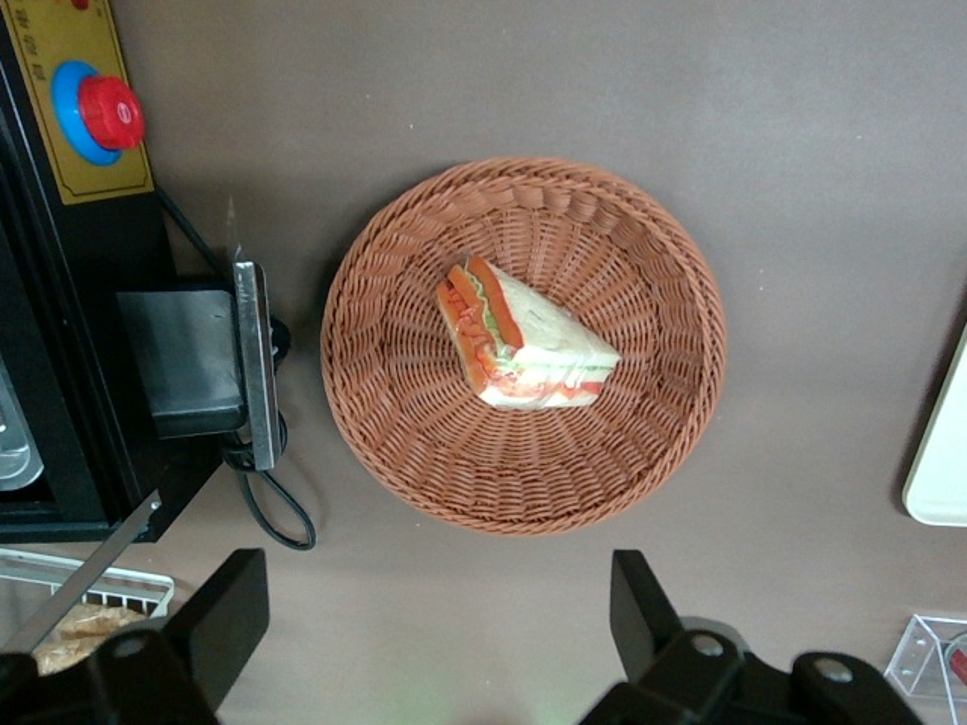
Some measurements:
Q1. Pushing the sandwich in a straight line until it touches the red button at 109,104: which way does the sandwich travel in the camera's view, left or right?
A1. Left

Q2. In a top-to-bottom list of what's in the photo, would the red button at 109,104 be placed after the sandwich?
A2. No

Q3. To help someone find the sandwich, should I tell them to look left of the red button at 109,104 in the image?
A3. No

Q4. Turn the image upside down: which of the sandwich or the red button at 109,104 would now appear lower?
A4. The red button

